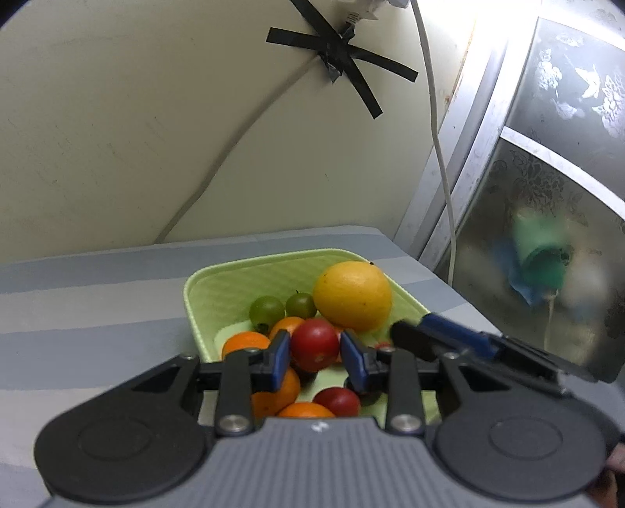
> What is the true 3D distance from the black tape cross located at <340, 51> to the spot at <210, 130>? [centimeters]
About 19.4 cm
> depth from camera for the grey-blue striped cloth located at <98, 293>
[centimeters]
About 21.7 cm
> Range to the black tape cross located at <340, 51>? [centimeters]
About 29.9 cm
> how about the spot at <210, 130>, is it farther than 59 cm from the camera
No
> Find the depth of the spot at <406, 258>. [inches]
About 17.1 in
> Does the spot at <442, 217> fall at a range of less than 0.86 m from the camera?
Yes
